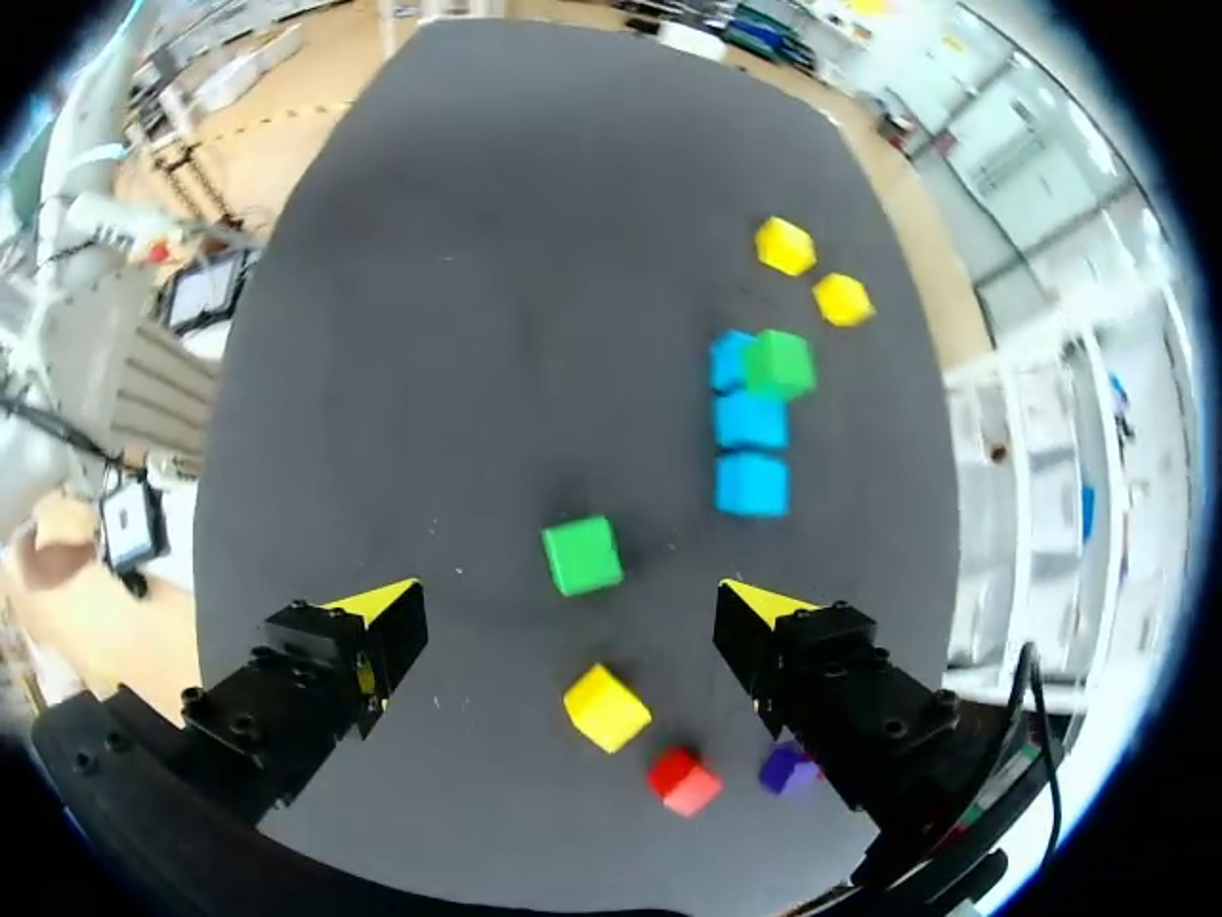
The z-distance from the camera to the red cube near 684,776 is 17 cm.
The loose green cube near 579,554 is roughly 3 cm across.
In this image, the depth of the yellow cube near 606,703 is roughly 17 cm.
